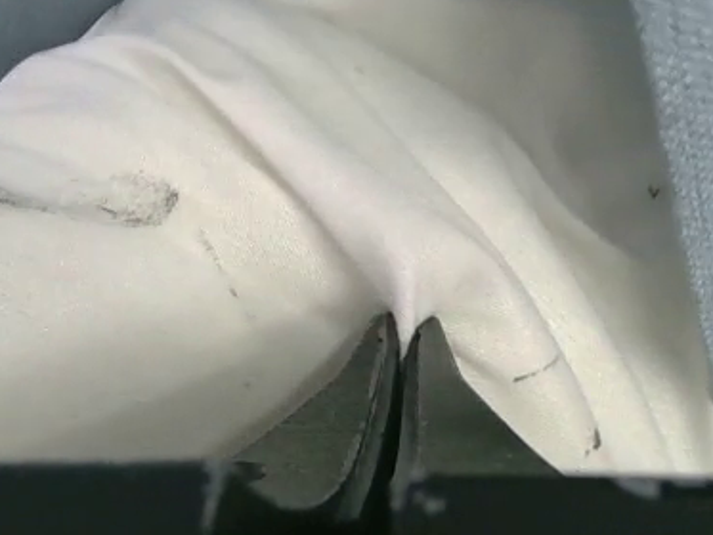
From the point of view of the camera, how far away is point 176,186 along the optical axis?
144 millimetres

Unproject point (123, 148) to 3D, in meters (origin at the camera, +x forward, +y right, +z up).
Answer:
(0.144, -0.043, 0.022)

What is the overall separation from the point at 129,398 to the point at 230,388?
0.055ft

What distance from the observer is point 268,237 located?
0.144 metres

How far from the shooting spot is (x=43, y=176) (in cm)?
13.8

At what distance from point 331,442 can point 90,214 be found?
2.96 inches

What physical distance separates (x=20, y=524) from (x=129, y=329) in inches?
4.12

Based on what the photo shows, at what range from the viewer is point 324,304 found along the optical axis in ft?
0.473

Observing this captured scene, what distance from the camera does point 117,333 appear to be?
0.442 feet

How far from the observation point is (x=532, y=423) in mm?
142

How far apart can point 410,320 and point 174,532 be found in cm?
10.4

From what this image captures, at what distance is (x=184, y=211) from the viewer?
143 millimetres

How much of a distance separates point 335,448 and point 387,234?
0.203ft

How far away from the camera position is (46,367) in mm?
131

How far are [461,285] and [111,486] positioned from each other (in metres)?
0.110

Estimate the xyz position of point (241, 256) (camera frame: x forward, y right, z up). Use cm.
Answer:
(14.4, -2.1, 0.2)

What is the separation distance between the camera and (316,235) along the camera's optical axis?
145 millimetres

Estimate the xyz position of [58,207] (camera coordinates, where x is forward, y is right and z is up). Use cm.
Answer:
(13.8, -5.2, 1.1)
